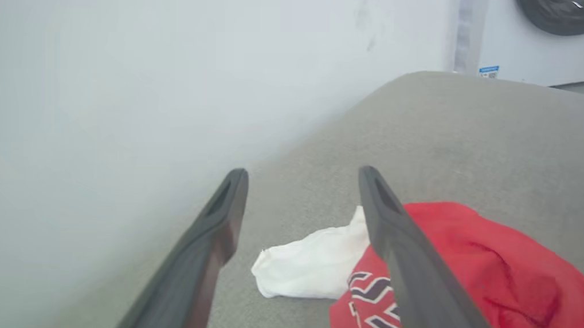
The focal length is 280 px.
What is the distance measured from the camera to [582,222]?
0.251 m

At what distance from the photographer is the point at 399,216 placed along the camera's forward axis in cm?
7.8

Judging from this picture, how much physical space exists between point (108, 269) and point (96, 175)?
18.3cm

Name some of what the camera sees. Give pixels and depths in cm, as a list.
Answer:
- white washing machine [569, 22]: 93.4 cm
- garment [500, 279]: 16.4 cm

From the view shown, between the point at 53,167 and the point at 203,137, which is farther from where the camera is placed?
the point at 203,137

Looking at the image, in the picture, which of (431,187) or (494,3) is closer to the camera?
(431,187)

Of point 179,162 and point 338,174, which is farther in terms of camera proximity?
point 179,162

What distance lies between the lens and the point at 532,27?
3.152ft

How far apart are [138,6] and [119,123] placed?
177 millimetres

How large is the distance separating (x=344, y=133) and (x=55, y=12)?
0.432m

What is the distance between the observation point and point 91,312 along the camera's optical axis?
0.315 meters

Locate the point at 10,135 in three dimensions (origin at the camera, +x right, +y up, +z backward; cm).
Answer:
(-37.0, 3.7, -37.8)

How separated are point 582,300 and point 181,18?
558 mm

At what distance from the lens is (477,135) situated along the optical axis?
1.258ft

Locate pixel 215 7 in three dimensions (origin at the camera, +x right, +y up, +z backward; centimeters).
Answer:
(-13.0, 26.7, -47.3)

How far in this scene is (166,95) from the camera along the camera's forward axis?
0.478 meters

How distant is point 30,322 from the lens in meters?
0.470

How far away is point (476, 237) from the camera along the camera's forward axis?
0.580ft
